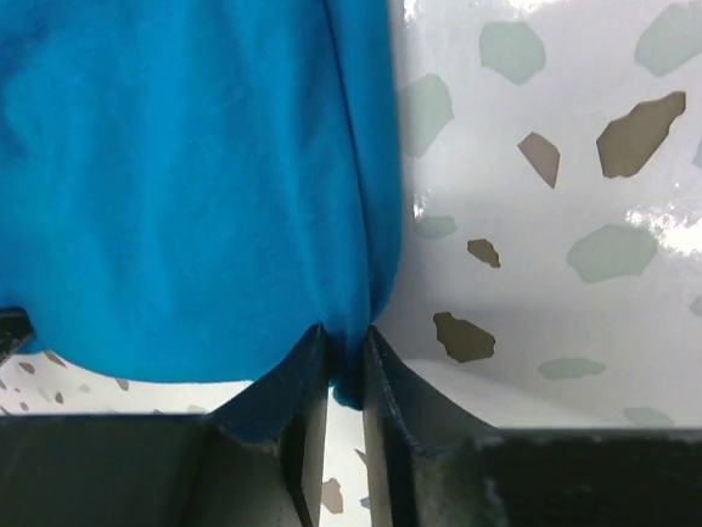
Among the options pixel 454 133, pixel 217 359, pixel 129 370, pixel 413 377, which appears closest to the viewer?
pixel 413 377

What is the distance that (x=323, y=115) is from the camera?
0.415 ft

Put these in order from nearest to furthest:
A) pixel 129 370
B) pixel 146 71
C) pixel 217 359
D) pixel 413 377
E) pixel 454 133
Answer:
pixel 413 377, pixel 454 133, pixel 146 71, pixel 217 359, pixel 129 370

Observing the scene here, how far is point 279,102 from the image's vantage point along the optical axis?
0.128 metres

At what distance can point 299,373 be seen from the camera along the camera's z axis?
0.345ft

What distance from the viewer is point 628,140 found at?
0.106m

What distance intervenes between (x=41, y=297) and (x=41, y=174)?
0.060 m

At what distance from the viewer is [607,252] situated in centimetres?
11.7

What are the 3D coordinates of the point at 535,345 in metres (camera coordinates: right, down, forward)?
(0.052, 0.023, 0.133)

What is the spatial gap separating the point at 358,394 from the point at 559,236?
0.077 m

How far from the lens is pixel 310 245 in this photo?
140 mm

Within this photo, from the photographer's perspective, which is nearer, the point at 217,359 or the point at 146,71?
the point at 146,71

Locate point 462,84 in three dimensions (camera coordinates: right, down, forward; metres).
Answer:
(0.027, -0.043, 0.116)

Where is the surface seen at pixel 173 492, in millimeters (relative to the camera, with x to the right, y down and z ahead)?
(-14, 19, 38)

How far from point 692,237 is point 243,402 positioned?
104mm

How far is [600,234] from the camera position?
4.56 inches

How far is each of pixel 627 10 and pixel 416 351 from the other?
10.1 centimetres

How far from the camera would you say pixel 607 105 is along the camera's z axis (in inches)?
4.15

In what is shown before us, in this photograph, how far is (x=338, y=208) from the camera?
0.133 meters

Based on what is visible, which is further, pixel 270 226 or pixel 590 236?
pixel 270 226

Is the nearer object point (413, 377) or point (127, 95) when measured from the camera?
point (413, 377)

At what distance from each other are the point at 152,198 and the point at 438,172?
9.6 centimetres
